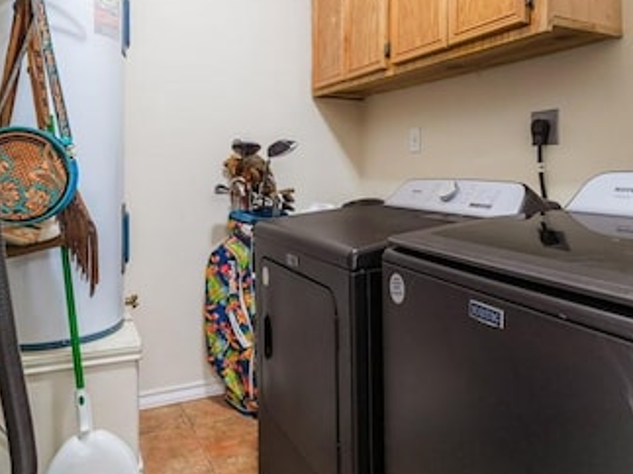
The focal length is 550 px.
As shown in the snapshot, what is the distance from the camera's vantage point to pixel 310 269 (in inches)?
56.4

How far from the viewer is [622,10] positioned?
152 centimetres

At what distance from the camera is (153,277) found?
106 inches

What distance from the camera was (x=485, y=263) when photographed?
867 mm

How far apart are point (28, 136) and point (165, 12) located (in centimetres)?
120

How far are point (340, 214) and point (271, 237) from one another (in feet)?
0.82

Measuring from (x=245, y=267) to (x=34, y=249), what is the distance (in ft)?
3.10

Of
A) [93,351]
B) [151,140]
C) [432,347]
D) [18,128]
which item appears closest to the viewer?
[432,347]

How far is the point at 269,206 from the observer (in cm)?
263

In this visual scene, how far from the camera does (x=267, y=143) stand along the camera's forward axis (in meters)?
2.82

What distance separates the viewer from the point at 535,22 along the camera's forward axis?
1.43m

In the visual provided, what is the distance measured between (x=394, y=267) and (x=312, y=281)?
1.16ft

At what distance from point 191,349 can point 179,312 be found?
0.20m

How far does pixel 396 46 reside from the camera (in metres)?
2.04

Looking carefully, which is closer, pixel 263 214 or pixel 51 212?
pixel 51 212

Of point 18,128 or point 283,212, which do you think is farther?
point 283,212

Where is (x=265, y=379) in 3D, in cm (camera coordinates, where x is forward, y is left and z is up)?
(185, 16, -45)

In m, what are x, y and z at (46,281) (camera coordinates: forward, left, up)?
(1.86, 0.87, -0.13)

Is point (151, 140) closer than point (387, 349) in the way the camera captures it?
No

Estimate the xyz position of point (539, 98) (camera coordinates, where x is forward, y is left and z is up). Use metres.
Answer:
(1.84, -0.80, 0.49)

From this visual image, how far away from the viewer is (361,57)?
230 centimetres

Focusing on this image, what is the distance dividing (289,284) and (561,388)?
935 mm

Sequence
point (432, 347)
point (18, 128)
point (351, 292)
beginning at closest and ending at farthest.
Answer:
1. point (432, 347)
2. point (351, 292)
3. point (18, 128)
